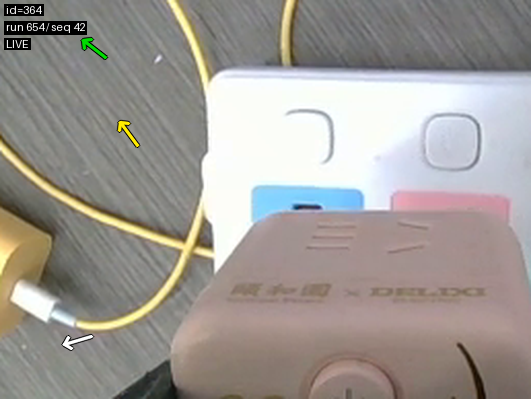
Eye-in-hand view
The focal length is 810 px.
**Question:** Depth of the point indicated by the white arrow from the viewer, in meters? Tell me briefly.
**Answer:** 0.318 m.

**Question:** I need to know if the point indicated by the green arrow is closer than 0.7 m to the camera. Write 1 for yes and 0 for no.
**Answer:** 1

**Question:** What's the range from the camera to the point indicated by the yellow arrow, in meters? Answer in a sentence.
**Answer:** The camera is 0.294 m from the point indicated by the yellow arrow.

